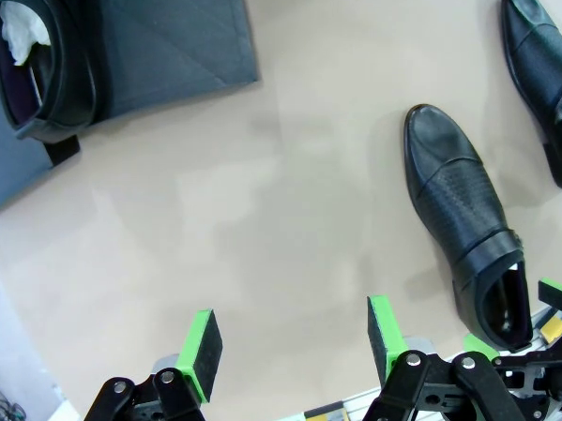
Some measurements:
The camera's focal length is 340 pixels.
z offset pixel 382,112 from the black stand at 175,48 ... 0.075 metres
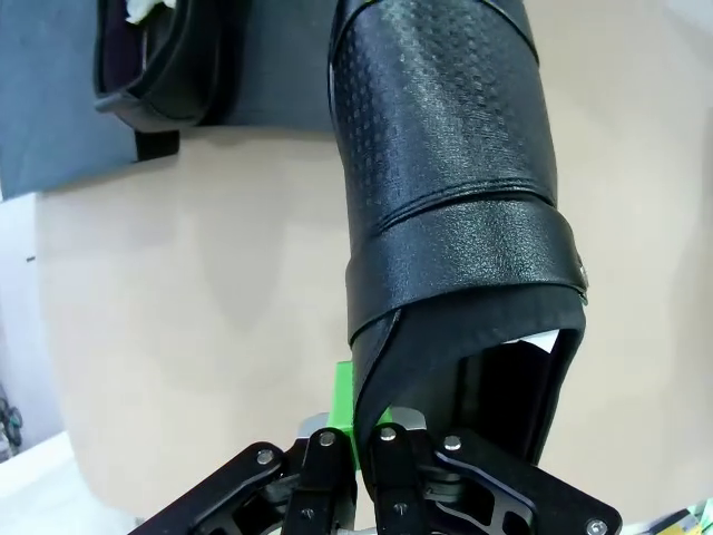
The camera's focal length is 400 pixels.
z offset the stand at 61,116 from the racked shoe at 167,49 ... 0.097 metres
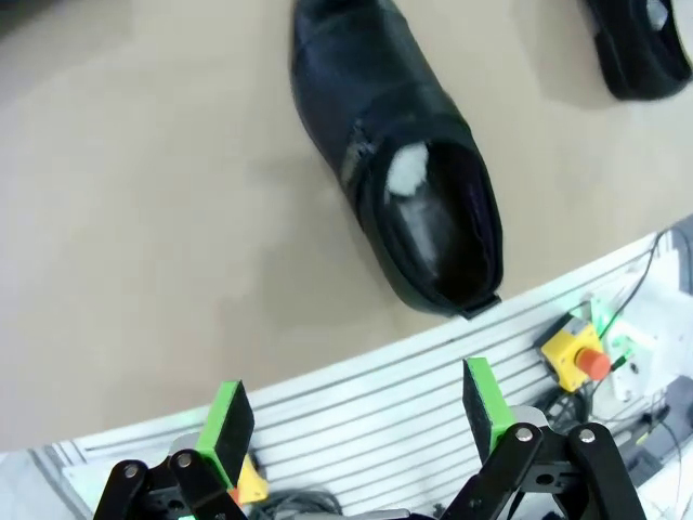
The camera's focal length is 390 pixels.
z offset pixel 20,182 from pixel 536,446 ... 0.151 metres
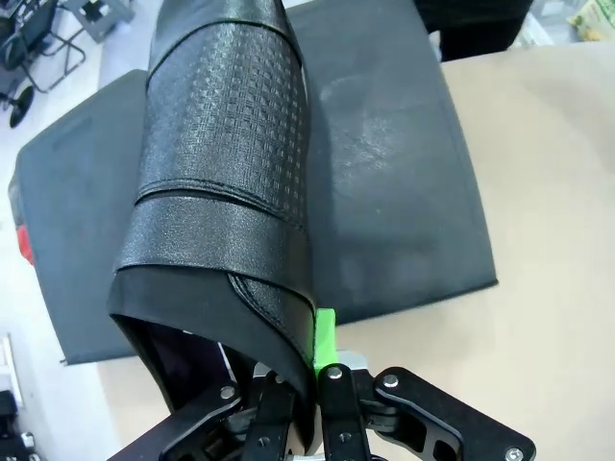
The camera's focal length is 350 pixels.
z offset the stand at 394,192 from the shoe at 226,144 ... 0.137 metres
